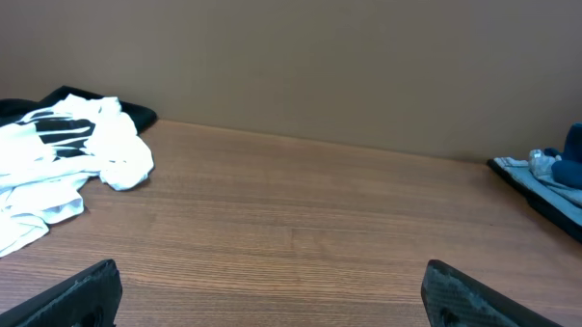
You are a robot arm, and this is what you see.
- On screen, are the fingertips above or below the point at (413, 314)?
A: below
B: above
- B: above
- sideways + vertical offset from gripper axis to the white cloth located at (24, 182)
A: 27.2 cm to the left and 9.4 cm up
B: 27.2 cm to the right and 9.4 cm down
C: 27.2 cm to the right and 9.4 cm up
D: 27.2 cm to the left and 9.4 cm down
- D: 27.2 cm to the left and 9.4 cm down
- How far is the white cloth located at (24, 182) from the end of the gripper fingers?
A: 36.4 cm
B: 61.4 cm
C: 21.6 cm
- A: 36.4 cm
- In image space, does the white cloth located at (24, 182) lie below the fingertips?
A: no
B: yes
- A: no
